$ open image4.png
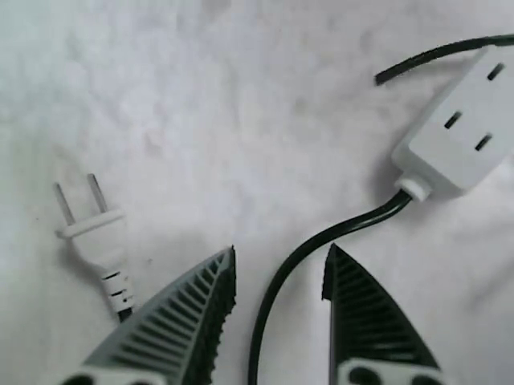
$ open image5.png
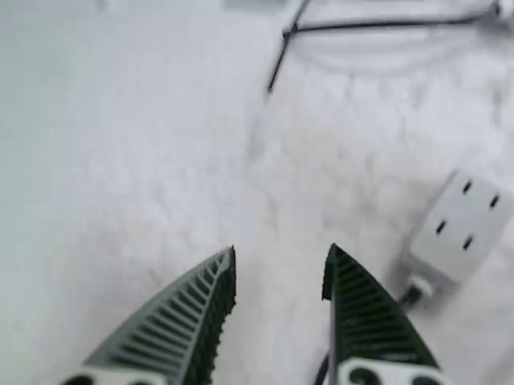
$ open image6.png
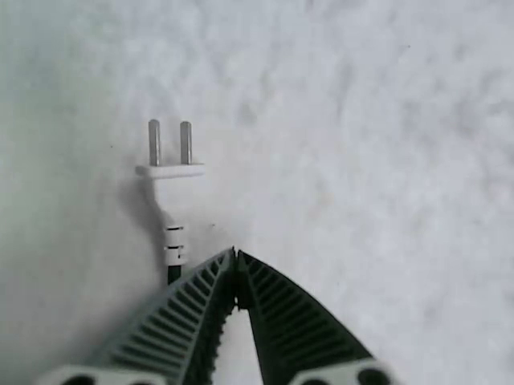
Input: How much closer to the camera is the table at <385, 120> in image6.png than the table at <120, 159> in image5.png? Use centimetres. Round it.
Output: 8
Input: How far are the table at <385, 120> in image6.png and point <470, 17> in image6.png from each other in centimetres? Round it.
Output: 5
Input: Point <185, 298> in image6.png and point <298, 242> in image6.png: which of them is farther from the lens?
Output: point <298, 242> in image6.png
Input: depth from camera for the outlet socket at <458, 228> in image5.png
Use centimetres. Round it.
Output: 14
